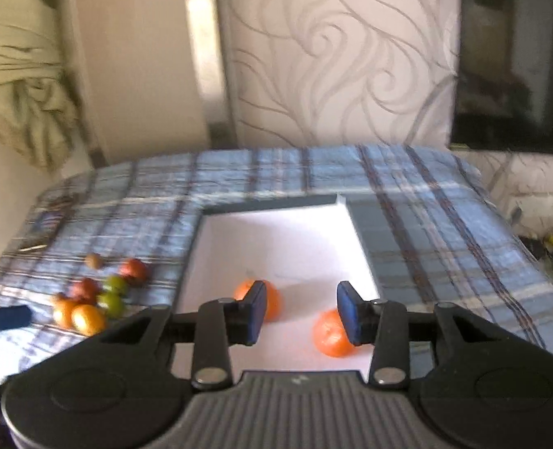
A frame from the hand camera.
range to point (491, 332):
6.2 cm.
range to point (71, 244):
40.7 cm.
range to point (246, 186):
48.3 cm.
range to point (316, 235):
35.7 cm.
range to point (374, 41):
52.5 cm.
